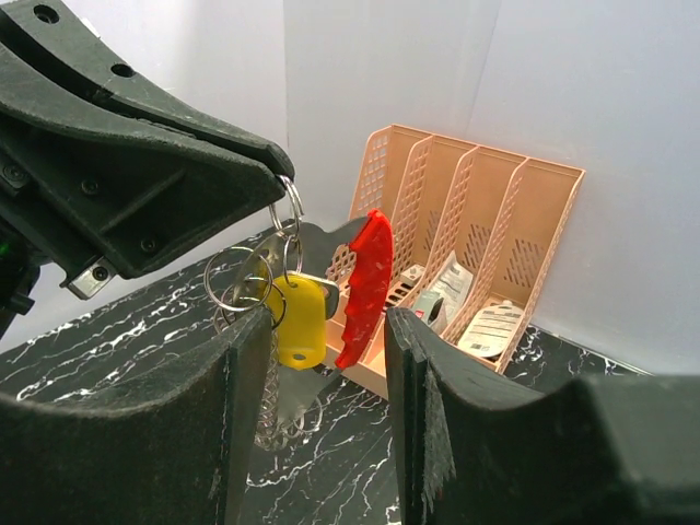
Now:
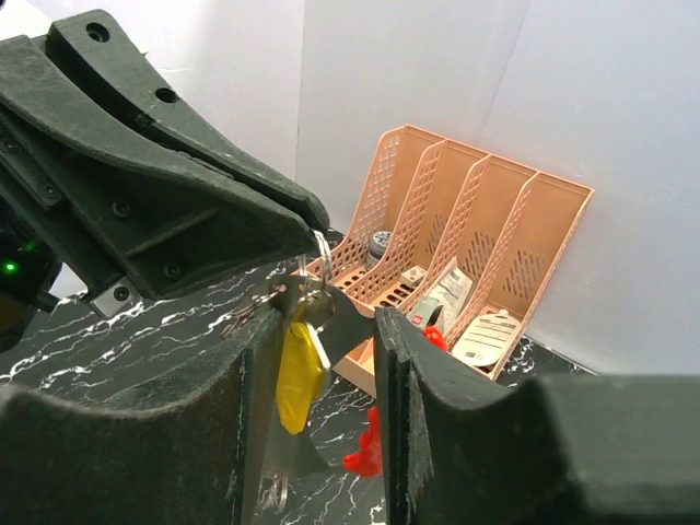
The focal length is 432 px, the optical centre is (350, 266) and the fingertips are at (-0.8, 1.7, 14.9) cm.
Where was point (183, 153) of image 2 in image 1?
[144, 120]
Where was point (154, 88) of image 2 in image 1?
[109, 64]
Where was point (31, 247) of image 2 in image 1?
[5, 249]
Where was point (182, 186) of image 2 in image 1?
[146, 151]
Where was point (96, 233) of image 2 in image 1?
[68, 213]
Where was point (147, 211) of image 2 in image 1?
[116, 188]
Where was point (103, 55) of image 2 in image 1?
[54, 35]
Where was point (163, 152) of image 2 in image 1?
[124, 121]
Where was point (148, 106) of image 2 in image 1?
[104, 81]
